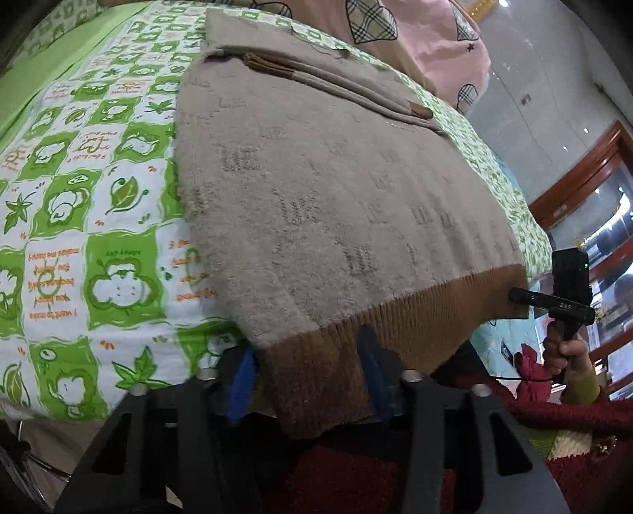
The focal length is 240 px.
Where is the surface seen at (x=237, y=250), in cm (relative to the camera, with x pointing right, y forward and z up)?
(-3.4, 11.0, 0.7)

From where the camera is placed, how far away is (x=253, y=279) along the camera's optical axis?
108 millimetres

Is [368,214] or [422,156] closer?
[368,214]

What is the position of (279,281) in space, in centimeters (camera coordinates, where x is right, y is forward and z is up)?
(-1.5, 11.4, -0.8)

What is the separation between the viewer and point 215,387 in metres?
0.068

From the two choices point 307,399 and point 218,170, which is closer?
point 307,399

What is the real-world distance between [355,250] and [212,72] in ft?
0.748

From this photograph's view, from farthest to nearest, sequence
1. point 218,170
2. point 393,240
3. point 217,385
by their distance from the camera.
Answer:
point 393,240 > point 218,170 > point 217,385

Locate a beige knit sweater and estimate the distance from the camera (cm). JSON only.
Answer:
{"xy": [325, 189], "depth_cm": 15.5}

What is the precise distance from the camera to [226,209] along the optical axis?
0.383 ft

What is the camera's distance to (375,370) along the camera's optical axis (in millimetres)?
81

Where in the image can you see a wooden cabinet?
(594, 178)

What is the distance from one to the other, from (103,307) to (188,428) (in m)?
0.065

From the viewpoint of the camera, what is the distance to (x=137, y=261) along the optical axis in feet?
0.290

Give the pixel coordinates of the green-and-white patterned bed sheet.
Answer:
(79, 197)

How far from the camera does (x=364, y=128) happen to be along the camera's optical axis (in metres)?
0.238

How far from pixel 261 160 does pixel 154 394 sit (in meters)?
0.138

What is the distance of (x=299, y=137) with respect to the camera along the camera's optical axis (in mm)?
173

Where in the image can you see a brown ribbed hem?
[356,336]

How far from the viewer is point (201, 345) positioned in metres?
0.094

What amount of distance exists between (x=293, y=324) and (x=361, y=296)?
0.044 metres
